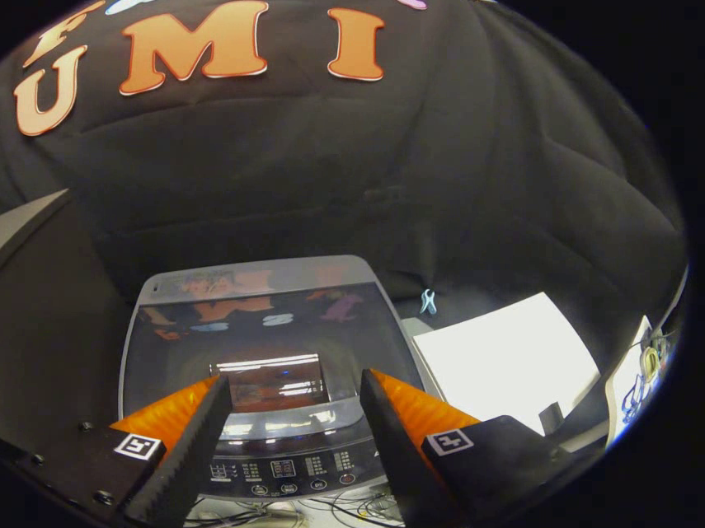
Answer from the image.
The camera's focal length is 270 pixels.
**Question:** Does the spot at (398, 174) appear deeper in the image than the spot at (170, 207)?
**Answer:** yes

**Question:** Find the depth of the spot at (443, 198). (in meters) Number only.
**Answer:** 0.960

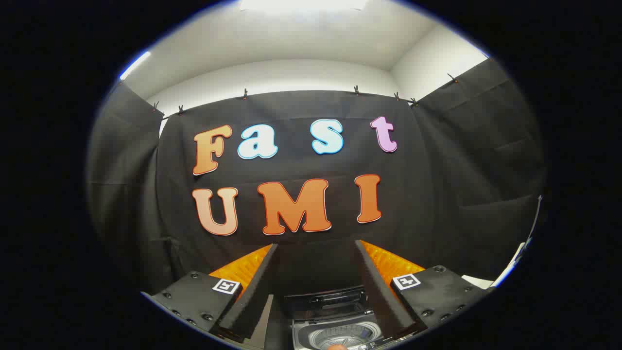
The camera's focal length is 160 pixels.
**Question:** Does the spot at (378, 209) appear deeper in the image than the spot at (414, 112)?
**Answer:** no

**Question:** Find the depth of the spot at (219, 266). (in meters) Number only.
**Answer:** 0.670

